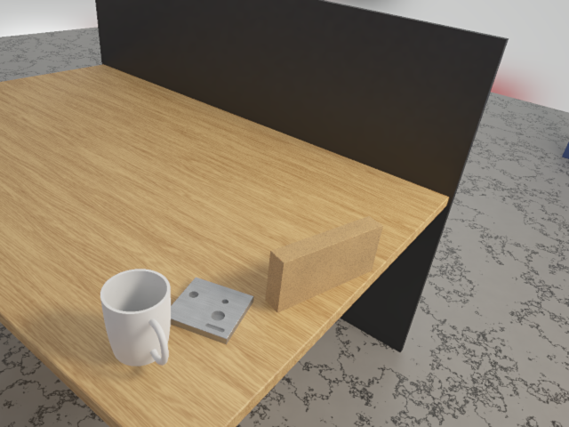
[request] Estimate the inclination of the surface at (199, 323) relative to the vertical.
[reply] About 88°
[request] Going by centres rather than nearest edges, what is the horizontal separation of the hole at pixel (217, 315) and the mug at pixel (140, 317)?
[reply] About 5 inches
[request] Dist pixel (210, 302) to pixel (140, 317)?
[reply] About 7 inches
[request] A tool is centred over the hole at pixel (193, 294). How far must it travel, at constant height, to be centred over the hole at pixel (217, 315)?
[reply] About 3 inches
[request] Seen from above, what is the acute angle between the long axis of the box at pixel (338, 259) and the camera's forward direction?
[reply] About 50°
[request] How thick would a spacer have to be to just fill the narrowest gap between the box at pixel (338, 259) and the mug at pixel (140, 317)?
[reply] About 7 inches
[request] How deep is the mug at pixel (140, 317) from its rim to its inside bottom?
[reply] About 4 inches
